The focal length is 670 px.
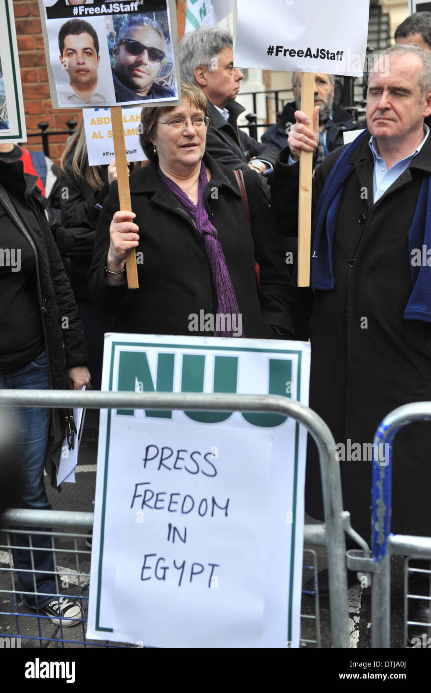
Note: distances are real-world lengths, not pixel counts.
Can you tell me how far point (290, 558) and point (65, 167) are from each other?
114 inches

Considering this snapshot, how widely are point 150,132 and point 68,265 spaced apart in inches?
66.6

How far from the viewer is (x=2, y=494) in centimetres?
170

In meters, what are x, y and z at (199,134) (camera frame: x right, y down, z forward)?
(-0.06, -0.82, 2.59)

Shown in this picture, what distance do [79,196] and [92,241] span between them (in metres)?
0.32

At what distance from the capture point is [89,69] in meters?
2.20

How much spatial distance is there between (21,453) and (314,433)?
1656mm

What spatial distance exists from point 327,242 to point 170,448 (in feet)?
4.26

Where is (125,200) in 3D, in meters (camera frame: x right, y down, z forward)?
(-0.32, -0.52, 2.38)

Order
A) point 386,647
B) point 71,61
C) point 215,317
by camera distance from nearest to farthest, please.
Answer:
point 386,647 < point 71,61 < point 215,317

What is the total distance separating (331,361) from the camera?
2773mm

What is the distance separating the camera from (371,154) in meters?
2.69

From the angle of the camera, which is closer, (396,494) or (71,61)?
(71,61)

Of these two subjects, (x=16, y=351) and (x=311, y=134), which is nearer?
(x=311, y=134)

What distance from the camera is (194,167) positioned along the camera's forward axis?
8.75ft

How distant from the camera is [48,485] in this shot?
175 inches

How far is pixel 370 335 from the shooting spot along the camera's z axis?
2635mm

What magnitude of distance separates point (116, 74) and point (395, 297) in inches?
51.1

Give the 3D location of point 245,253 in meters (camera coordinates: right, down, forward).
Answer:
(0.12, -0.37, 2.66)

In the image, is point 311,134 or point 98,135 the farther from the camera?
point 98,135

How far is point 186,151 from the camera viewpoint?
2588 mm

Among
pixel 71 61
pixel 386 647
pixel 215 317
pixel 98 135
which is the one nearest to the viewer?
pixel 386 647

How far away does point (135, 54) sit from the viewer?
219 centimetres
